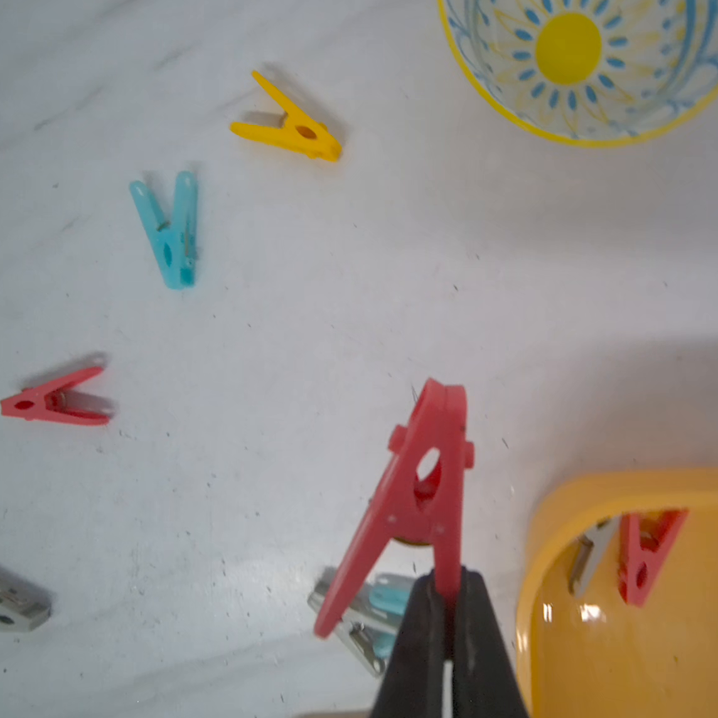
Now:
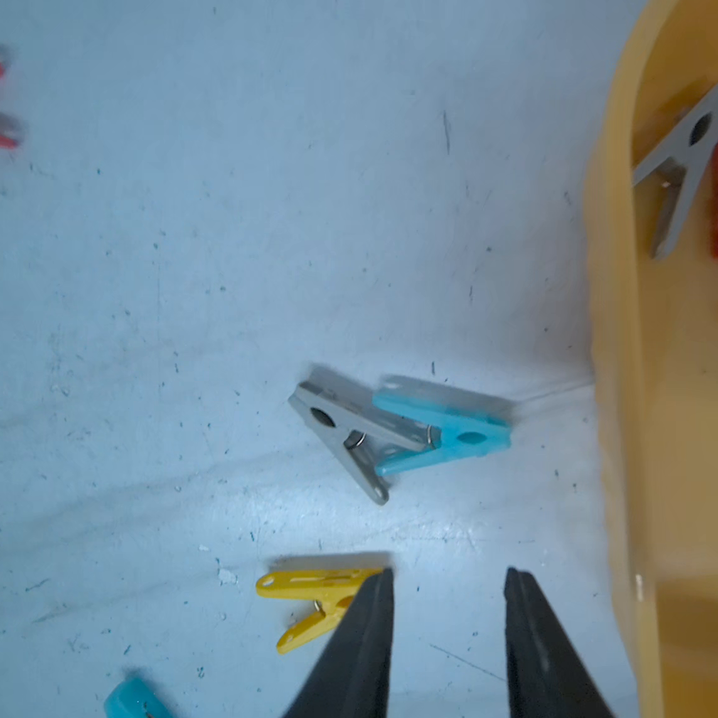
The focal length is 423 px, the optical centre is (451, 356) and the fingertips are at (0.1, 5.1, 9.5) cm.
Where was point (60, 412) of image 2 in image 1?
[137, 606]
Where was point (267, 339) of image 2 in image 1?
[290, 549]
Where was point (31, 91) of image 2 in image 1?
[122, 381]
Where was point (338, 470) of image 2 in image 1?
[345, 649]
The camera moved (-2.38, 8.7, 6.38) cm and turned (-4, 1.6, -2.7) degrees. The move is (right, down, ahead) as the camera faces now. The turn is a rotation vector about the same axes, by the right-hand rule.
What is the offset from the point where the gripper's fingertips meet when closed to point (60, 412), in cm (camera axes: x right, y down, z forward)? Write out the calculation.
Same point in image 1: (137, 606)
Lens distortion: small, but non-square pixels can throw off triangulation
Estimated depth ≈ 18.4 cm
Right of the camera ≈ -17.1 cm
Down from the camera ≈ 2.3 cm
From the fingertips = (right, down, depth) - fingertips = (-17.1, 2.3, 18.4) - (0.1, 5.1, 9.5) = (-17.2, -2.8, 8.9) cm
Between the fingers? no
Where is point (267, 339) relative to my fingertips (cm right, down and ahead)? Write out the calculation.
Same point in image 1: (290, 549)
Lens distortion: small, but non-square pixels can throw off triangulation
Estimated depth ≈ 17.7 cm
Right of the camera = (x - centre x) * depth / focal length = (267 - 451) * 17.7 / 423 = -7.7 cm
Down from the camera = (y - centre y) * depth / focal length = (339 - 356) * 17.7 / 423 = -0.7 cm
From the fingertips = (right, down, depth) - fingertips = (-7.7, -0.7, 17.7) - (0.1, 5.1, 9.5) = (-7.8, -5.8, 8.2) cm
Between the fingers? no
